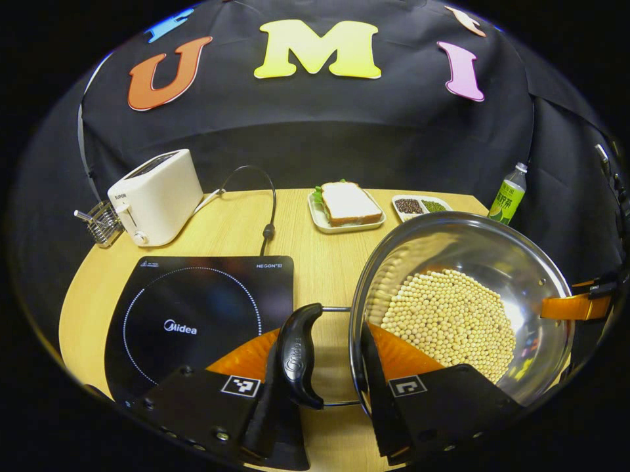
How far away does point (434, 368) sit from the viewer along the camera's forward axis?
6.6cm

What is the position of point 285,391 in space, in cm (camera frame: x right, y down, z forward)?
(-1.6, 8.6, 7.5)

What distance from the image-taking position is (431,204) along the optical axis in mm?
443

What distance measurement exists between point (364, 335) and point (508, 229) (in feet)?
0.73

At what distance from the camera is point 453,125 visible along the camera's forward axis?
46.0 centimetres

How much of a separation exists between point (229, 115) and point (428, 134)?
573mm

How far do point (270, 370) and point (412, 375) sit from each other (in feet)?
0.22

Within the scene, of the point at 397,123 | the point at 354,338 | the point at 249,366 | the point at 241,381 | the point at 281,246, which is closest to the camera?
the point at 241,381

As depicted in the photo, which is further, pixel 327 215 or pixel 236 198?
pixel 236 198

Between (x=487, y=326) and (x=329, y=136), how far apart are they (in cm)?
57.3

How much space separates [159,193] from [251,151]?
30.2 centimetres

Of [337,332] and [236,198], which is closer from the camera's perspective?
[337,332]

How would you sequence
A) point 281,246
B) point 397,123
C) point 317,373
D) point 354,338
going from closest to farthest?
point 354,338 < point 317,373 < point 281,246 < point 397,123

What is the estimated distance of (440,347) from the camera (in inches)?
5.43

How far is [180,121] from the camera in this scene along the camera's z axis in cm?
41.6

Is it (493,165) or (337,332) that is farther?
(493,165)

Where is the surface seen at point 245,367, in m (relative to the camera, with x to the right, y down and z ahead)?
(-0.036, 0.073, 0.080)

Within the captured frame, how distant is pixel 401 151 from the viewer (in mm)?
541

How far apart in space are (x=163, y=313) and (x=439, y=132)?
0.79 meters

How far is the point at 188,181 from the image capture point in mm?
405

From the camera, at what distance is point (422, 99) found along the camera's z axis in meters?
0.42

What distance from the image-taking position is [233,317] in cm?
20.0

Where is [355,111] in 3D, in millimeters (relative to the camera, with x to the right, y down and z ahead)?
(100, -378, 460)
